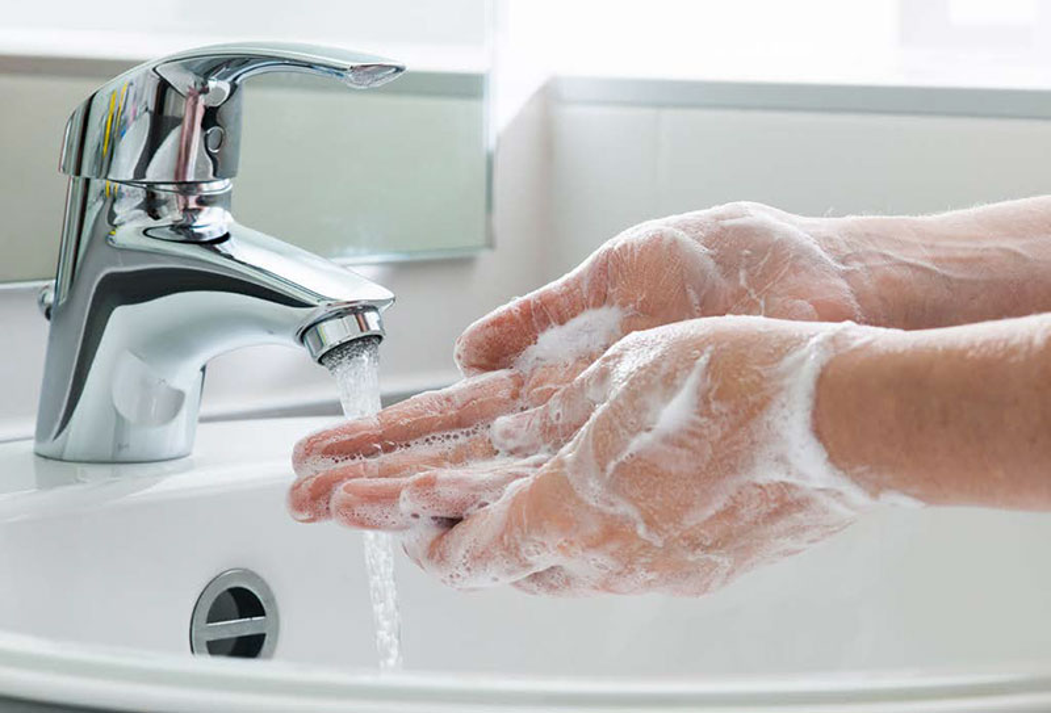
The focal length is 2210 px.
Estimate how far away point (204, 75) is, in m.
0.676
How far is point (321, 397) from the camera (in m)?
0.883
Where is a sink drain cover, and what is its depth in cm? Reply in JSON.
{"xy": [234, 617], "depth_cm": 72.4}
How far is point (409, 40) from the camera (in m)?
0.901
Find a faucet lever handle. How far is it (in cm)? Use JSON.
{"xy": [191, 110], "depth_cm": 67.7}
